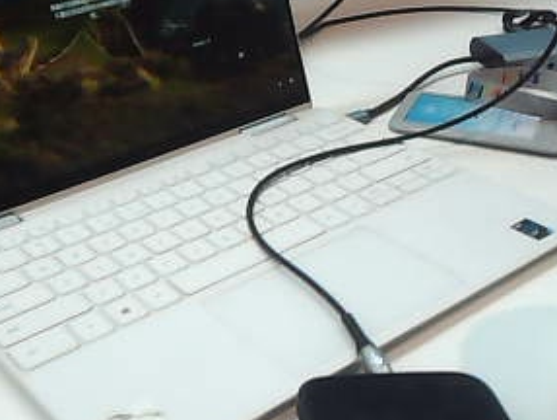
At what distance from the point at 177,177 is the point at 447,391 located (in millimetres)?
221

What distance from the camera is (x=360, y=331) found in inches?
15.33

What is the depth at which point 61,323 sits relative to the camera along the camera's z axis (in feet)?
1.292

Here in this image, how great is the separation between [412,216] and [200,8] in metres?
0.188

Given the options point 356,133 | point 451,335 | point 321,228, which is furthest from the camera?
point 356,133

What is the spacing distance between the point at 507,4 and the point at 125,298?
1.778 feet

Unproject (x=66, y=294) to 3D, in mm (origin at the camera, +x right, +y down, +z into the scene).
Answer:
(-101, 40, 411)

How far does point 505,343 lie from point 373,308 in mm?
59

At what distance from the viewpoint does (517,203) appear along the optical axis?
501 mm

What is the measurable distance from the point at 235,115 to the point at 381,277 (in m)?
0.184

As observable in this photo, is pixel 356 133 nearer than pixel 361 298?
No

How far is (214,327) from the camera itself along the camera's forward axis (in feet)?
1.298

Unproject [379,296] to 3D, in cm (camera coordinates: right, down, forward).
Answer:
(4.7, 4.1, 42.2)

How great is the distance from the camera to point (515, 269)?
445 millimetres

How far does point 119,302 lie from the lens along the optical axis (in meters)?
0.408

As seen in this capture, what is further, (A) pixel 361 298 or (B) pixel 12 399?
(A) pixel 361 298

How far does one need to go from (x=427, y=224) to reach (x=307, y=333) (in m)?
0.116

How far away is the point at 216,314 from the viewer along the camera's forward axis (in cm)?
40.4

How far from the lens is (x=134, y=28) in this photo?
52.3 centimetres

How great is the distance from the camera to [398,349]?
398 millimetres

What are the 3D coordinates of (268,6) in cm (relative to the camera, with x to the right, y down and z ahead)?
(-0.7, -13.2, 58.5)

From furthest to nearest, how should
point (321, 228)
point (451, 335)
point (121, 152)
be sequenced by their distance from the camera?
point (121, 152)
point (321, 228)
point (451, 335)

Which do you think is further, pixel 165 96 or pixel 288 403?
pixel 165 96
